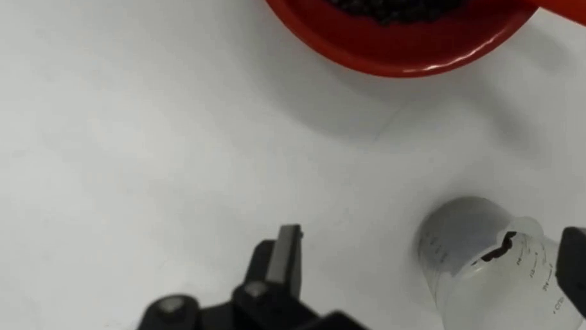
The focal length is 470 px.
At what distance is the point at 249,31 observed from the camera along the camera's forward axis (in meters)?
0.287

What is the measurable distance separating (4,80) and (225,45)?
0.130 m

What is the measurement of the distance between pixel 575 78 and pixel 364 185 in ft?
0.502

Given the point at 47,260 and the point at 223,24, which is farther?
the point at 47,260

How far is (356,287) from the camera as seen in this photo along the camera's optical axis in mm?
336

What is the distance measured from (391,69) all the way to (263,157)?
109 mm

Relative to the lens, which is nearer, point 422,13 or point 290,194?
point 422,13

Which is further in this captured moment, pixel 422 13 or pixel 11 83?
pixel 11 83

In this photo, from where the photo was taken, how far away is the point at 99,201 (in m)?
0.317

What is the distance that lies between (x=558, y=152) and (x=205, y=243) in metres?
0.248

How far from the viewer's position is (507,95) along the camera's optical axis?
0.296m

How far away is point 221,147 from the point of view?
12.07 inches

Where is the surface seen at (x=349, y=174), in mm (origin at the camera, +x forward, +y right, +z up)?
(311, 38, -6)

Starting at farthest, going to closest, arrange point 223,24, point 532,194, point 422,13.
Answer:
1. point 532,194
2. point 223,24
3. point 422,13

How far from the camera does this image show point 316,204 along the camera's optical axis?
318mm

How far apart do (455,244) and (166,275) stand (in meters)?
0.196

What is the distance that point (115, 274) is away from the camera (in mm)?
332

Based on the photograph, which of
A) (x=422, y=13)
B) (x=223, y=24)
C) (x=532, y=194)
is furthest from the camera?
(x=532, y=194)

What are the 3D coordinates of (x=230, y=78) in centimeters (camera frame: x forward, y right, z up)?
(29.4, -3.7, 5.2)

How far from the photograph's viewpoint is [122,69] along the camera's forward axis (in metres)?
0.294

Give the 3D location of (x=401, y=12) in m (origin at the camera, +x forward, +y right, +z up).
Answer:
(0.265, 0.061, 0.085)

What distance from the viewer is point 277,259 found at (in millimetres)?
133

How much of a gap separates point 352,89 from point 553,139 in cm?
14.1
